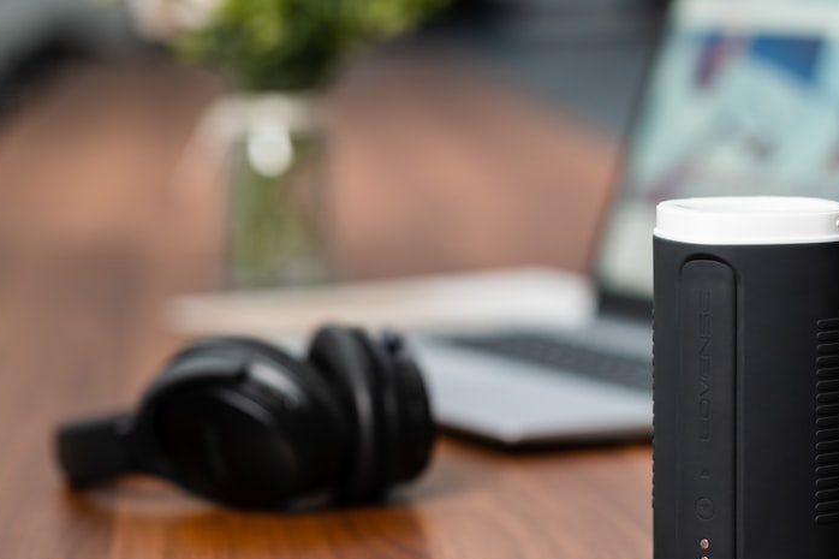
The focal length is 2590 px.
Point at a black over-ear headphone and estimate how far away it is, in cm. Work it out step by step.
Pixel: (268, 423)
Edges: (55, 441), (427, 409)
Size in the image = sqrt((427 - 55)**2 + (441 - 409)**2) = 373 px
Physical size ~ 18.2 cm
Distance from the camera = focal length * physical size / size in the image = 2590 * 18.2 / 373 = 126.4 cm
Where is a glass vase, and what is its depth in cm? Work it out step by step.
Pixel: (277, 191)
Edges: (274, 93), (277, 285)
Size in the image = sqrt((277 - 274)**2 + (285 - 93)**2) = 192 px
Physical size ~ 14.1 cm
Distance from the camera = focal length * physical size / size in the image = 2590 * 14.1 / 192 = 190.2 cm
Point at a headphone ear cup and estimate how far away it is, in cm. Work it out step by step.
Pixel: (244, 423)
Edges: (143, 399), (345, 450)
Size in the image = sqrt((345 - 143)**2 + (450 - 399)**2) = 208 px
Physical size ~ 10.1 cm
Distance from the camera = focal length * physical size / size in the image = 2590 * 10.1 / 208 = 125.8 cm
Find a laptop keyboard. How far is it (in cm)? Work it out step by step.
Pixel: (564, 357)
Edges: (446, 338), (650, 374)
Size in the image = sqrt((650 - 446)**2 + (374 - 338)**2) = 207 px
Physical size ~ 12.5 cm
Distance from the camera = focal length * physical size / size in the image = 2590 * 12.5 / 207 = 156.4 cm
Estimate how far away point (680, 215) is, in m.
1.053
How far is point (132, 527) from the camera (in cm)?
127.2
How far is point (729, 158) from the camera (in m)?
1.641
